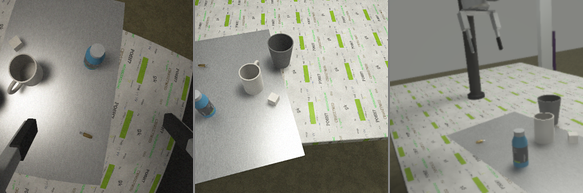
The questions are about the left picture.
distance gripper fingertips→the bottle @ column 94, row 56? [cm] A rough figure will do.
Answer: 24 centimetres.
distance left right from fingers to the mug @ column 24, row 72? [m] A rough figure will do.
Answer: Left: 0.17 metres.
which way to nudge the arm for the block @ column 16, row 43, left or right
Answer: Left.
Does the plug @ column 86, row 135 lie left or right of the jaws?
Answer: Left.
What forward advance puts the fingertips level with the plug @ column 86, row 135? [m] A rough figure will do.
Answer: 0.26 metres.
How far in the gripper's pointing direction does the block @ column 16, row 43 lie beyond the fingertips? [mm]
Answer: 309 millimetres.
